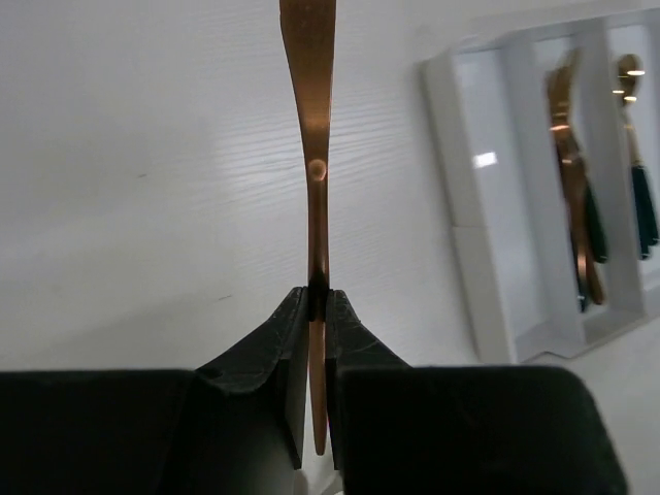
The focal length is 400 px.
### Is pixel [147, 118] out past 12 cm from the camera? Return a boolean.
True

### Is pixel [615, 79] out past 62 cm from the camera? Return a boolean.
False

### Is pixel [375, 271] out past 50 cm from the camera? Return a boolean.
False

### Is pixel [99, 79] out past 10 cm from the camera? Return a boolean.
True

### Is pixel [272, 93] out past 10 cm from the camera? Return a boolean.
True

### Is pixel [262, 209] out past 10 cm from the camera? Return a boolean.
True

